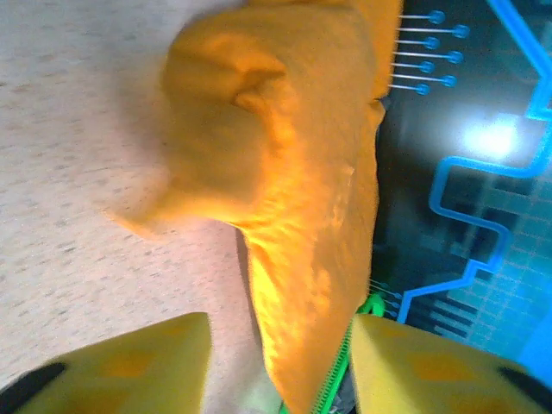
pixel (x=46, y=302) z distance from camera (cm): 22
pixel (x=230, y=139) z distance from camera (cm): 25
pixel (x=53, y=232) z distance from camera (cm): 21
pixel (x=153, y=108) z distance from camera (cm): 25
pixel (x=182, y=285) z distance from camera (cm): 34
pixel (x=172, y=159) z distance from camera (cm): 27
